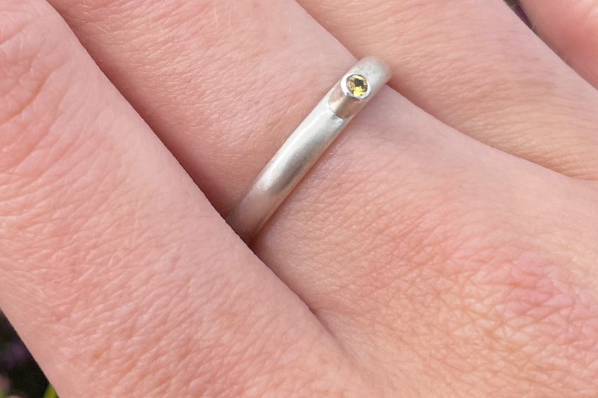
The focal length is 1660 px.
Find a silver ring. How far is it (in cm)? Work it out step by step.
Position in the image: (306, 145)
Endpoints: (235, 232), (379, 60)
Span in pixels = sqrt((379 - 235)**2 + (232 - 60)**2) = 224 px
True span ~ 1.8 cm
Depth = focal length * true span / span in pixels = 1660 * 1.8 / 224 = 13.3 cm
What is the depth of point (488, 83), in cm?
14.8
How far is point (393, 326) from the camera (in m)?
0.132
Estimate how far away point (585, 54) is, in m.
0.167
